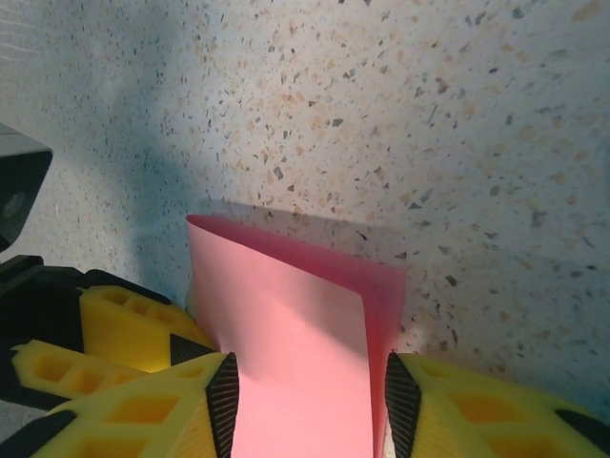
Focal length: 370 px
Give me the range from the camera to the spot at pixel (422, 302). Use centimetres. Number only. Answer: 9.4
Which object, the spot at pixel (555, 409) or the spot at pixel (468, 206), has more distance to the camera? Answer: spot at pixel (468, 206)
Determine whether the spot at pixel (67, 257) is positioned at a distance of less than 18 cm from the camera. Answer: No
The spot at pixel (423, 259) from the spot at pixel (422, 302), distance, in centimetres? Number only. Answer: 1.1
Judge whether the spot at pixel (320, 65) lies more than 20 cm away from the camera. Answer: No
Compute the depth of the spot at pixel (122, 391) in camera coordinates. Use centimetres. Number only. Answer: 7.1
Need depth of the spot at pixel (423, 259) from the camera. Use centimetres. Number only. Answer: 9.2
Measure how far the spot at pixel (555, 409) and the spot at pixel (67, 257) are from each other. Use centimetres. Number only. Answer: 34.8
